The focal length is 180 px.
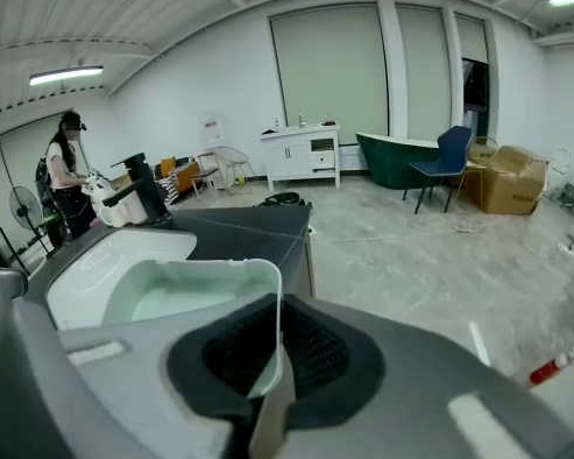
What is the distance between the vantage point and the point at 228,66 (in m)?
1.97

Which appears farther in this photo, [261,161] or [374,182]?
[261,161]

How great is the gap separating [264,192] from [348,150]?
1.41 m

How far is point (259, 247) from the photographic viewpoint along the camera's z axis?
0.892 feet

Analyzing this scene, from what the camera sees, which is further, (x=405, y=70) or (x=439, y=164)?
(x=405, y=70)

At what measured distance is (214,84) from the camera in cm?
215.1

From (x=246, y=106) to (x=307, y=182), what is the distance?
1553 mm

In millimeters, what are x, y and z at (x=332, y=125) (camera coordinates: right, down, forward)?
(575, -1282, 1919)

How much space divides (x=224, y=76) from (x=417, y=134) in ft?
10.42

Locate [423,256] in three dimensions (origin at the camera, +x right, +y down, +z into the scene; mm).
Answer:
(978, 219, 1097)

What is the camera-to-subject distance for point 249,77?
2.05 metres

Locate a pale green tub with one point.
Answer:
[199, 289]

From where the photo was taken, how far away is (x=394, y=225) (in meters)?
1.44

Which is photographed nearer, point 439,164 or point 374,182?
point 439,164

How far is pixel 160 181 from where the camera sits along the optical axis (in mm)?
2462

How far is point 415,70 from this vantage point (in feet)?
5.19

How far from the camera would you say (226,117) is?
2.43 m

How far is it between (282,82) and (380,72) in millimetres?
1465
